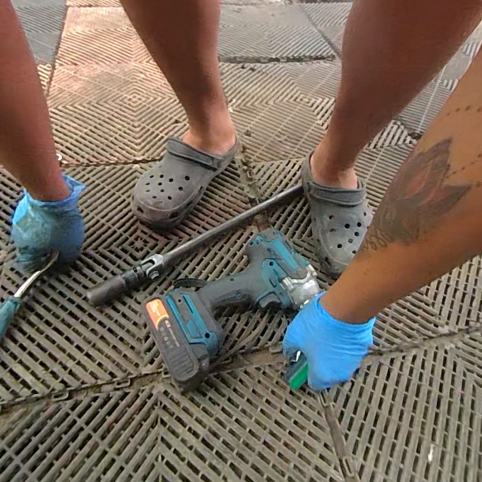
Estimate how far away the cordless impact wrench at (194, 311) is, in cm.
41.3
